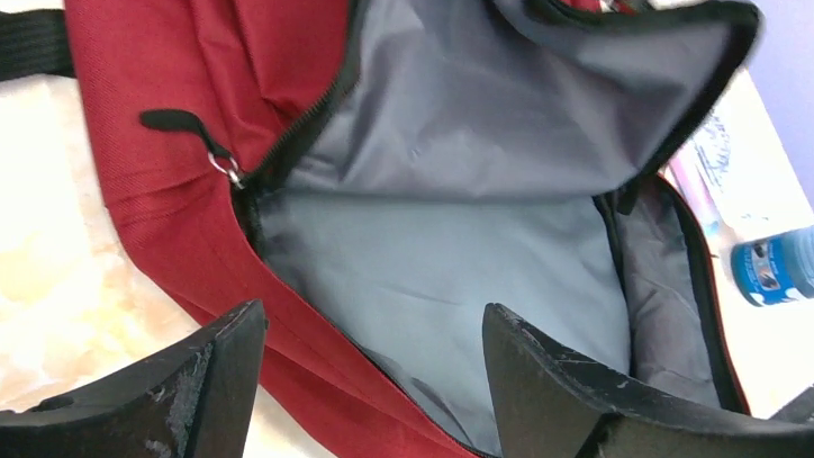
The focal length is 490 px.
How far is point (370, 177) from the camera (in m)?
0.231
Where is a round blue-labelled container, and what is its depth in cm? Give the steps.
Pixel: (785, 265)
Opposite edges: (782, 233), (793, 300)
Span in pixels = √((793 − 782)² + (300 − 233)²) = 68 px
True span ≈ 6.2 cm
Distance = focal length × true span / span in pixels = 490 × 6.2 / 68 = 44.7 cm
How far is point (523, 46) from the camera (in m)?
0.236
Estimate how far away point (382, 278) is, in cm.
24.5
